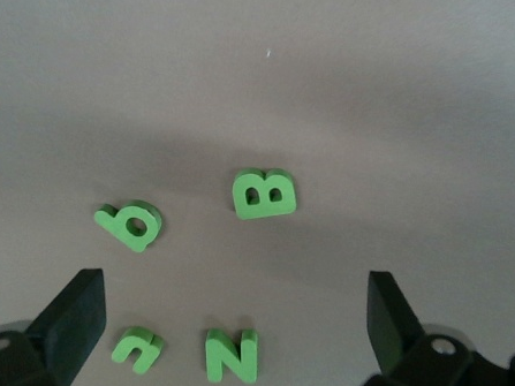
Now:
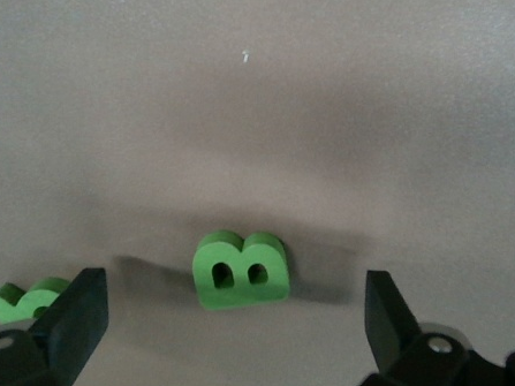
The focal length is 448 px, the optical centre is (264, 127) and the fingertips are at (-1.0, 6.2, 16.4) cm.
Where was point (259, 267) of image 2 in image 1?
[276, 190]
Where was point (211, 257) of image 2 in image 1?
[245, 184]
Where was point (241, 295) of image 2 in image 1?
[264, 209]
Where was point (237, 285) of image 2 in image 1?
[262, 202]
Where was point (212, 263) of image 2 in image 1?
[245, 187]
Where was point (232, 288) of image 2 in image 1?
[258, 204]
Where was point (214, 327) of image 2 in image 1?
[246, 230]
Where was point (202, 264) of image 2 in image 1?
[238, 188]
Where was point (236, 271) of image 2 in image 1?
[261, 192]
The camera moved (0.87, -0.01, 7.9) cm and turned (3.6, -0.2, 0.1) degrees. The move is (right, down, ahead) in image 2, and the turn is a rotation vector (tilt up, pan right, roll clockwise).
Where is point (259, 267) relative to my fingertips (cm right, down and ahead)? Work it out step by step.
Match in image 1: (276, 190)
Lens distortion: small
With the camera's turn undone = (276, 190) rotated by (-3.6, 0.2, -0.1) degrees = (278, 219)
Disparity in y = 219 - 267 = -48 px
Pixels from centre = 219 - 127 = 92 px
Depth = (focal length * move down - pixels from centre * move ahead) / disparity = (448 * (-0.01) - 92 * 7.9) / (-48) = (-4.48 - 726.8) / (-48) = -731.28 / (-48) = 15.2 cm
Right of the camera = (x - centre x) * depth / focal length = (259 - 264) * 15.2 / 448 = -0.2 cm
Down from the camera = (y - centre y) * depth / focal length = (267 - 127) * 15.2 / 448 = 4.8 cm
Offset = (right, down, depth) - fingertips = (-0.2, 4.8, 15.2) - (-1.0, 6.2, 16.4) = (0.8, -1.4, -1.2) cm
Would the fingertips close on that exact spot? maybe
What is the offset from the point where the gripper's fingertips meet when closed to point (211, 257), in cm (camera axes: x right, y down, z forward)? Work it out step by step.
Match in image 1: (245, 184)
Lens distortion: small
With the camera's turn undone = (245, 184) rotated by (-3.6, 0.2, -0.1) degrees = (247, 213)
Disparity in y = 213 - 257 = -44 px
Pixels from centre = 213 - 127 = 86 px
Depth = (focal length * move down - pixels from centre * move ahead) / disparity = (448 * (-0.01) - 86 * 7.9) / (-44) = (-4.48 - 679.4) / (-44) = -683.88 / (-44) = 15.5 cm
Right of the camera = (x - centre x) * depth / focal length = (211 - 264) * 15.5 / 448 = -1.8 cm
Down from the camera = (y - centre y) * depth / focal length = (257 - 127) * 15.5 / 448 = 4.5 cm
Offset = (right, down, depth) - fingertips = (-1.8, 4.5, 15.5) - (-1.0, 6.2, 16.4) = (-0.8, -1.7, -0.9) cm
Would the fingertips close on that exact spot? maybe
